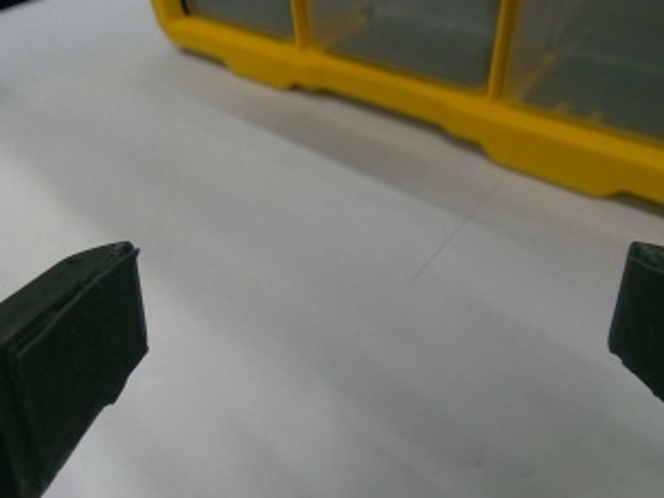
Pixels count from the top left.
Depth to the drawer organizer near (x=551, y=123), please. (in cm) That's 20.3 centimeters.
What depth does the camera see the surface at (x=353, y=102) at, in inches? It's roughly 11.1 inches from the lens.
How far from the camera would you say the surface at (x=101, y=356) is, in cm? Looks like 7.4 centimeters.
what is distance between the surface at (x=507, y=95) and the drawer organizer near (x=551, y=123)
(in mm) 24 millimeters
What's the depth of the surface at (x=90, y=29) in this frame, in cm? Roughly 41.3 centimeters from the viewpoint.
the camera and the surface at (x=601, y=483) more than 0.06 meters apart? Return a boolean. true
